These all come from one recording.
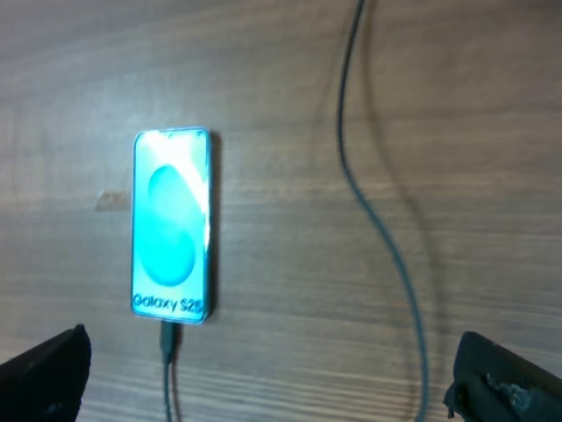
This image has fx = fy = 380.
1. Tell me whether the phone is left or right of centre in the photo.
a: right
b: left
b
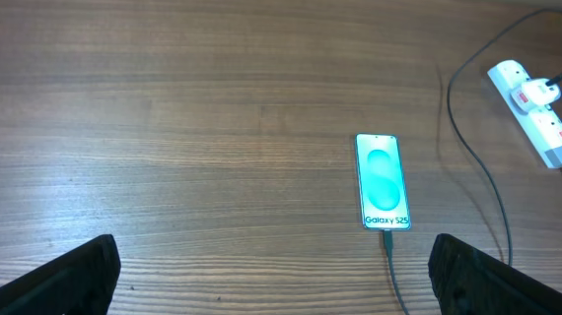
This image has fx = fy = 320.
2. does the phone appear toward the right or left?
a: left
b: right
b
